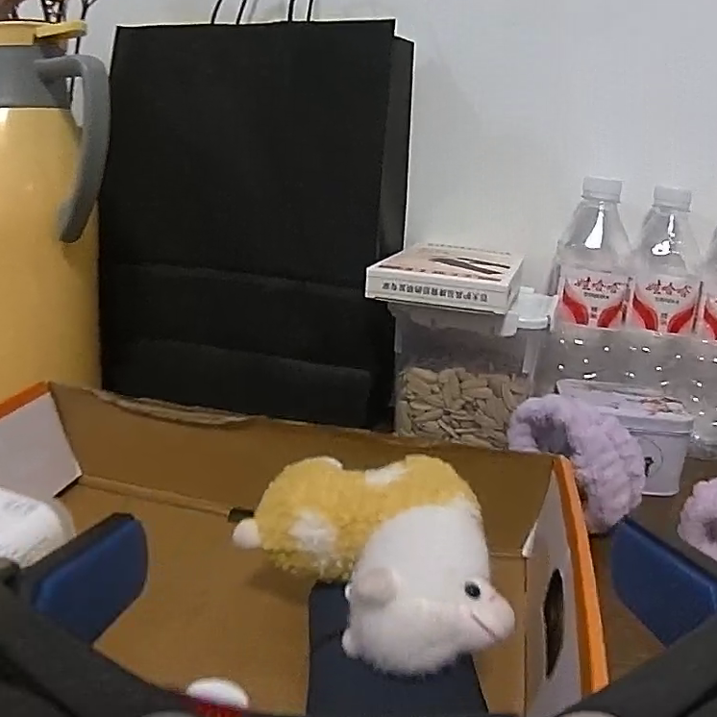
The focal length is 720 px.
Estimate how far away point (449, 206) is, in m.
0.609
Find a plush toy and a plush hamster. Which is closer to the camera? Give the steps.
Plush toy: at (319, 510), depth: about 30.5 cm
Plush hamster: at (426, 602), depth: about 24.3 cm
Depths: 24.3 < 30.5
Closer to the camera: plush hamster
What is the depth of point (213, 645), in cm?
30.7
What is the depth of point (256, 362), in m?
0.553
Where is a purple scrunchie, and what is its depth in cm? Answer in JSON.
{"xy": [602, 450], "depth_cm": 41.5}
